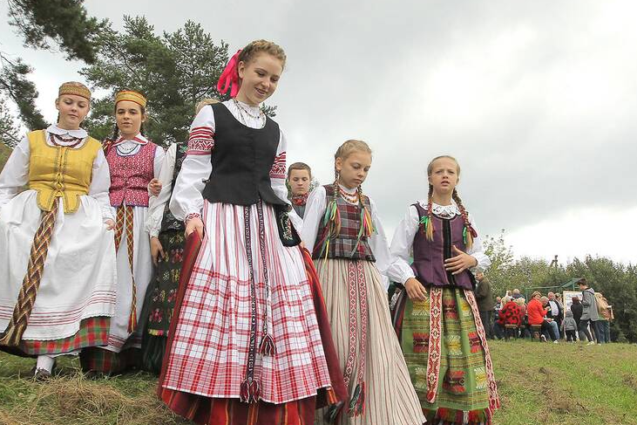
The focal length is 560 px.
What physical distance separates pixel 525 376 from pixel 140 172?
219 inches

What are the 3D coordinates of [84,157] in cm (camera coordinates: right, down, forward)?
(-171, -40, 400)

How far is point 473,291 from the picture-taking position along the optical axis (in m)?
3.97

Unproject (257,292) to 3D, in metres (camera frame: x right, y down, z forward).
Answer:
(-0.32, 0.41, 2.90)

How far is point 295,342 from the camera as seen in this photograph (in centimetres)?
284

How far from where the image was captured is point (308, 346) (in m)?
2.89

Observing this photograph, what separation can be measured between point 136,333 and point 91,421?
143 cm

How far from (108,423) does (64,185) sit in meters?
1.82

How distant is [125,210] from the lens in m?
4.46

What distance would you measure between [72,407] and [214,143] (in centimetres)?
161

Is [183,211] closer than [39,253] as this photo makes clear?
Yes

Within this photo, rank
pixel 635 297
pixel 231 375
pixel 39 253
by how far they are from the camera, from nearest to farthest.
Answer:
1. pixel 231 375
2. pixel 39 253
3. pixel 635 297

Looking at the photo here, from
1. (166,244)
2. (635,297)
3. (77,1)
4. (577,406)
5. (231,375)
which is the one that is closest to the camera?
(231,375)

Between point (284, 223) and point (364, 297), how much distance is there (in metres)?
0.80

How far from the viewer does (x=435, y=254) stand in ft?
12.8

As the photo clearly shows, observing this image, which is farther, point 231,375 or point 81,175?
point 81,175

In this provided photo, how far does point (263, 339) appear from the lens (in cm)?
279

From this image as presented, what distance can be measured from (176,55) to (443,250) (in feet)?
66.2

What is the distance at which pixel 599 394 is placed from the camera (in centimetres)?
648

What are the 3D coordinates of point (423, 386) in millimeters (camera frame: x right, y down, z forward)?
(661, 1094, 3616)

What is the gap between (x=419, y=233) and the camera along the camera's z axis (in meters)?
3.98

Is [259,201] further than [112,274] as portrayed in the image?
No

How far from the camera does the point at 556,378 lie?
24.3 ft
